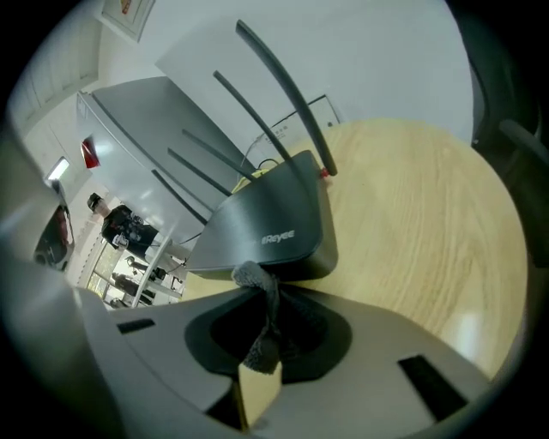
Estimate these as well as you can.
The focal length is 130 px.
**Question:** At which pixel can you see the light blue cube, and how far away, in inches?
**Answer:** There isn't a light blue cube in this view.

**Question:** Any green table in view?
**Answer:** No

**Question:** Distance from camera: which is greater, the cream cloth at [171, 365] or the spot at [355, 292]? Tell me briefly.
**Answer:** I can't spot any cream cloth.

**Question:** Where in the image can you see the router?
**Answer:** [266, 218]

